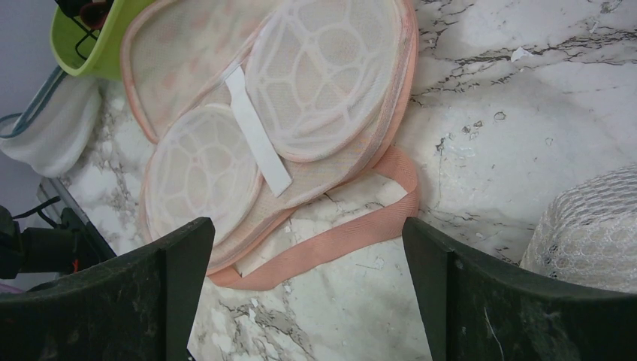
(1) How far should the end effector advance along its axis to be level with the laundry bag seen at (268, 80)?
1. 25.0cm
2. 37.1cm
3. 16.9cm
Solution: 3
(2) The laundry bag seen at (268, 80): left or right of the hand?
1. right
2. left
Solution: 2
